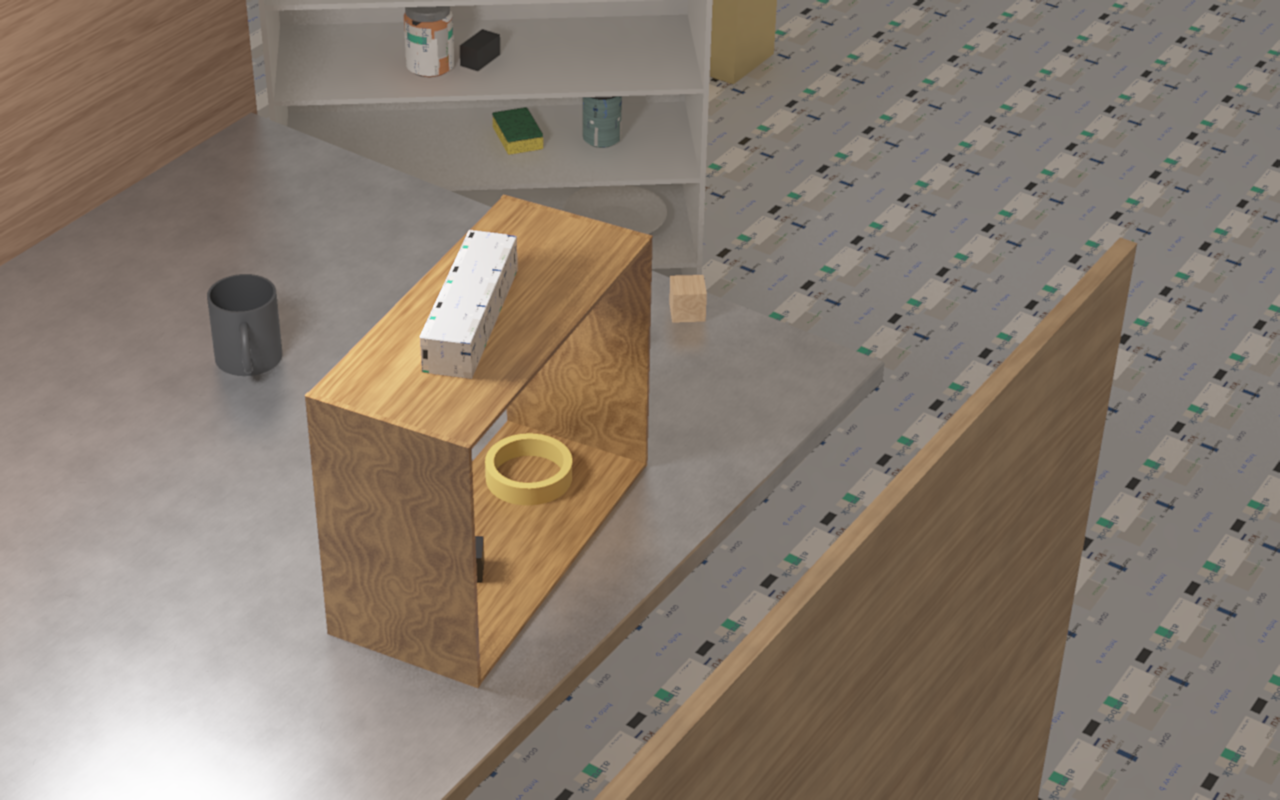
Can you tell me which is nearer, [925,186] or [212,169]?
[212,169]

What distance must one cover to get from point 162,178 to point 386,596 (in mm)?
962

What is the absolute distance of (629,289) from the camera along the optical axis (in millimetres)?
2352

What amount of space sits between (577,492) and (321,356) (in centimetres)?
39.2

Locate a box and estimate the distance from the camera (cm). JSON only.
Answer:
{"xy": [469, 305], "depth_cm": 213.2}

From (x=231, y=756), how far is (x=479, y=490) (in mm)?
442

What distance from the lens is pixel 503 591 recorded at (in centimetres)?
231.5

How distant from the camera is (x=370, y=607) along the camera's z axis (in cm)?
221.5

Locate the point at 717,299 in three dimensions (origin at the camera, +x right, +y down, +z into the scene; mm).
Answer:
(94, -122, 2743)

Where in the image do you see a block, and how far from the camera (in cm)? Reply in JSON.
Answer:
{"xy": [688, 298], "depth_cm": 268.4}

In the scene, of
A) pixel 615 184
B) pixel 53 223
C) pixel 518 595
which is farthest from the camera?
pixel 615 184

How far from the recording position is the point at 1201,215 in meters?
4.120

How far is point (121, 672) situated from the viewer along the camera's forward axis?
87.47 inches

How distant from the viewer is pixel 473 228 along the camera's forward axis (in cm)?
231.2

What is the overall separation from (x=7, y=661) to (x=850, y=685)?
0.829 metres

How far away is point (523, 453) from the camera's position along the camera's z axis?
2487 mm

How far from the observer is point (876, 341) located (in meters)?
3.795

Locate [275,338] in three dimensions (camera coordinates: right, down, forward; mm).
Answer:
(-419, -71, 2603)

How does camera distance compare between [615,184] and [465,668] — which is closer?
[465,668]
